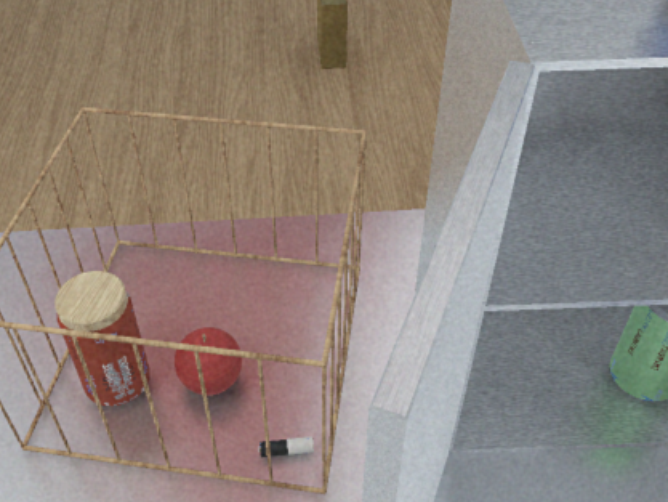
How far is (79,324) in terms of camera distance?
66.4 cm

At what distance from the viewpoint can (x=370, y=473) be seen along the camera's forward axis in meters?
0.30

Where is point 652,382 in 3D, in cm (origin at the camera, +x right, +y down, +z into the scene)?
(29.8, 12.3, 74.0)

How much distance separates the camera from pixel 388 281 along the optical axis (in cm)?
87.9

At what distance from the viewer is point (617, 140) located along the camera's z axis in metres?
0.72

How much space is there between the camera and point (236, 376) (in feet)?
2.46

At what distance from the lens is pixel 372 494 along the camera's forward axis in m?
0.32

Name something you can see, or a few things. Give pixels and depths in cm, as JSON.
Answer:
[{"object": "can", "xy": [660, 347], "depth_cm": 70.6}, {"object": "battery", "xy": [287, 446], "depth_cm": 71.5}]

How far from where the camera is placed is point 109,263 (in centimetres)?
88.7

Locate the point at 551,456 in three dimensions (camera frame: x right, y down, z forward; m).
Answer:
(0.202, 0.191, 0.729)

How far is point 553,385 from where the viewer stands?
776 mm
